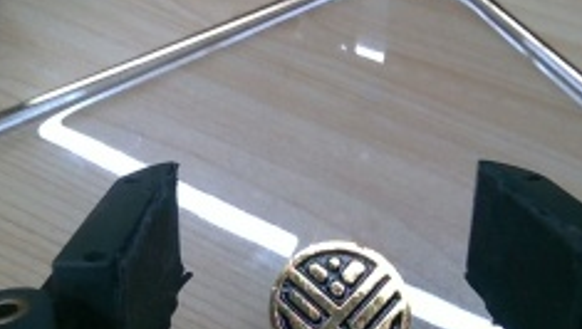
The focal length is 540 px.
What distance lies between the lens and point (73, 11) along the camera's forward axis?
0.23 metres

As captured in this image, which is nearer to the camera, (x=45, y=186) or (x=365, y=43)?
(x=45, y=186)

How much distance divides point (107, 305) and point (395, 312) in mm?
76

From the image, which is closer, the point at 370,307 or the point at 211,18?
the point at 370,307

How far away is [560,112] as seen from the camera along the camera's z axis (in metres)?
0.19

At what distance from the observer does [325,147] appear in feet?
0.60

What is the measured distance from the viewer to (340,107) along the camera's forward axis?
0.19 meters

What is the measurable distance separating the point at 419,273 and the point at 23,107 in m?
0.15

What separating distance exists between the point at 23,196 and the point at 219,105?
0.241 ft

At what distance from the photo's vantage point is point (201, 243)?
16.6 centimetres

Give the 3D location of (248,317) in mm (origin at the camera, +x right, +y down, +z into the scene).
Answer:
(-12, 44, 153)

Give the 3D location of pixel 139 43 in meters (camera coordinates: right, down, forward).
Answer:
(-0.061, -0.049, 0.215)

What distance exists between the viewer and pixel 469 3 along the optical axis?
0.725ft

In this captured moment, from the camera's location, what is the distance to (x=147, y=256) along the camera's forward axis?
79 millimetres

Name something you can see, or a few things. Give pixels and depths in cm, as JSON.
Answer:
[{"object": "gold patterned knob", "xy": [340, 310], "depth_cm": 12.6}]

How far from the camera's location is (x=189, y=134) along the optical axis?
0.19 meters

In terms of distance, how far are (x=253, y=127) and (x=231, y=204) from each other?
3.1 centimetres

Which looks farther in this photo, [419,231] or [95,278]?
[419,231]
